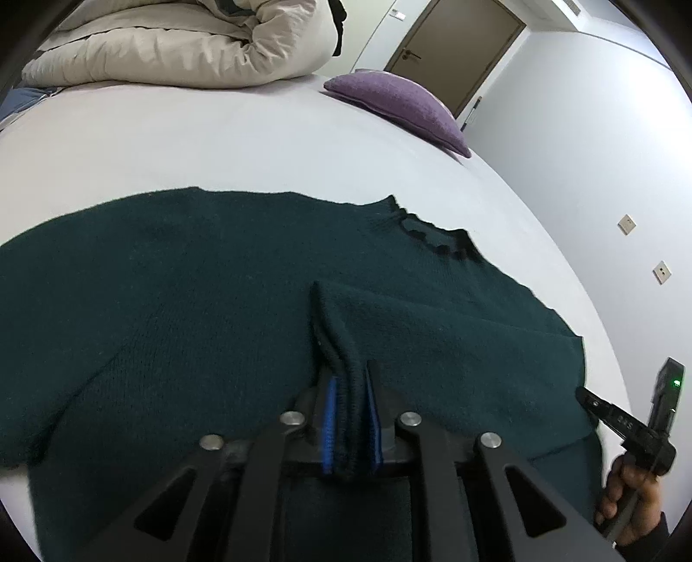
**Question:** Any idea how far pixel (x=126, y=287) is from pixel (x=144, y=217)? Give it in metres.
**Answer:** Measured in 3D, the distance from pixel (x=126, y=287) to pixel (x=144, y=217) is 0.049 m.

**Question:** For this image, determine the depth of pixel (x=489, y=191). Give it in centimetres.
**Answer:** The camera is separated from pixel (x=489, y=191) by 54.3 cm.

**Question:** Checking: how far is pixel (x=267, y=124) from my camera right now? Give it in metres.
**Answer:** In this image, the depth of pixel (x=267, y=124) is roughly 0.264 m.

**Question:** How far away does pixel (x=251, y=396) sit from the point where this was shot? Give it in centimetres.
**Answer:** The distance from the camera to pixel (x=251, y=396) is 9.8 cm.

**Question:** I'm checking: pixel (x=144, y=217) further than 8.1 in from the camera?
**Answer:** Nope

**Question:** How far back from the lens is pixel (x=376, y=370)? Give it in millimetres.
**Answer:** The z-distance from the camera to pixel (x=376, y=370) is 110 mm.

